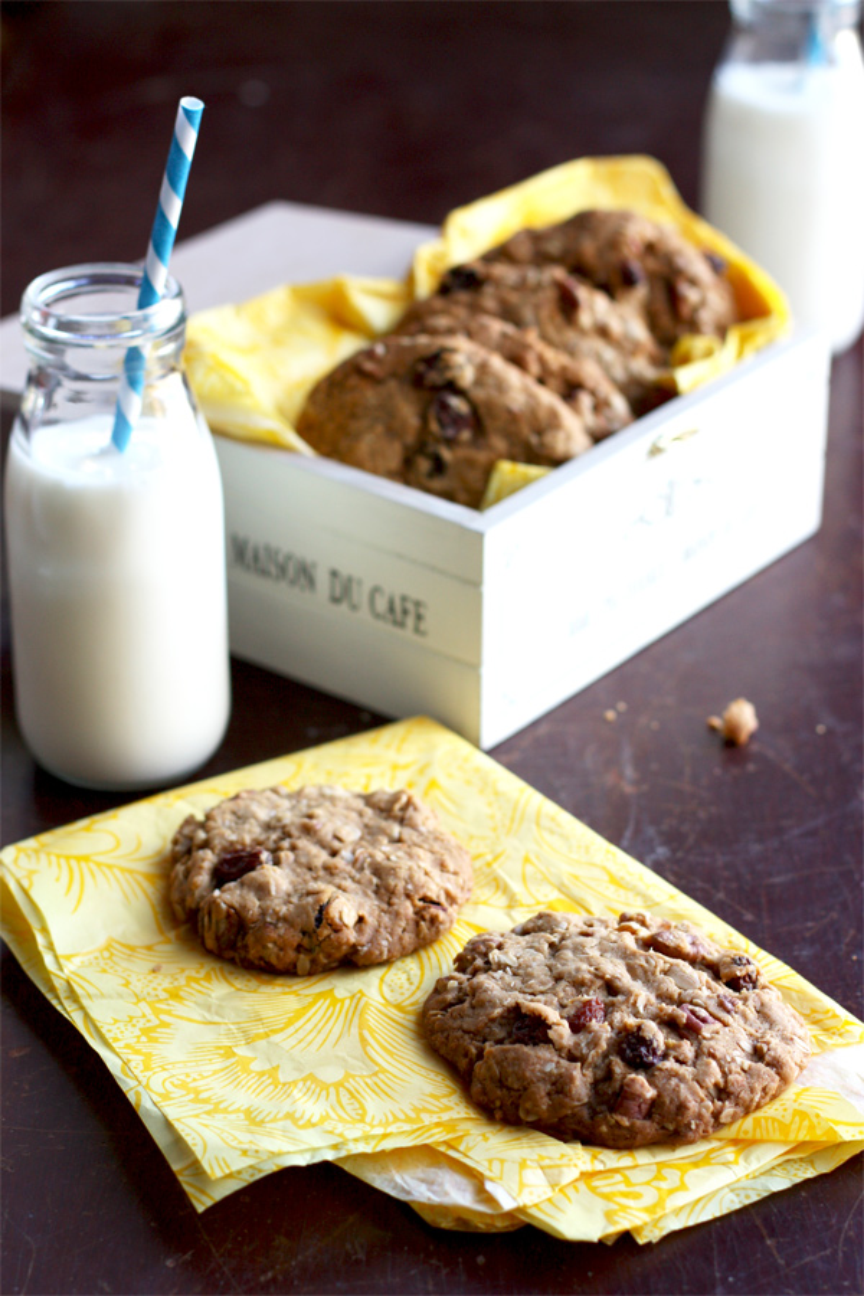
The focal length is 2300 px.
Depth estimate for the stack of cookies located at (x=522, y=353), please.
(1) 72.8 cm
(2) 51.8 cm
1
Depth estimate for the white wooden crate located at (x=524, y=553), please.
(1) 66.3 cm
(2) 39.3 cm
1
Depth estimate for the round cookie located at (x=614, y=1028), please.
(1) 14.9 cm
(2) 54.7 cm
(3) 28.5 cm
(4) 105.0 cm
2
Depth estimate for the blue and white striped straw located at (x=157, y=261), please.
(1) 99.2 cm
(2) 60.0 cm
2
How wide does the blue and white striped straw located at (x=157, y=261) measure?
0.5 cm
